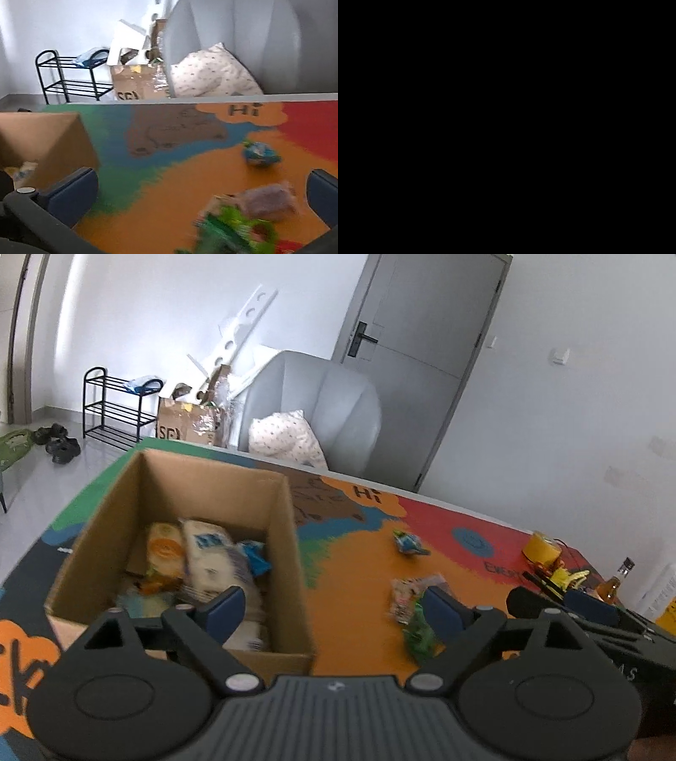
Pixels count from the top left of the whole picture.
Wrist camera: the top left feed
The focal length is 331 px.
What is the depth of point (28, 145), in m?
0.385
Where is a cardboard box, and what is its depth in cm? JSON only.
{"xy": [49, 149], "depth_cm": 29.2}
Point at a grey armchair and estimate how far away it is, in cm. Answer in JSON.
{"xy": [235, 30], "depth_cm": 113.8}
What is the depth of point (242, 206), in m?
0.316
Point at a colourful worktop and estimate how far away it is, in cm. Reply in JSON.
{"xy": [323, 153], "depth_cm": 40.6}
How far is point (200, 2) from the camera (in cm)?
114.5
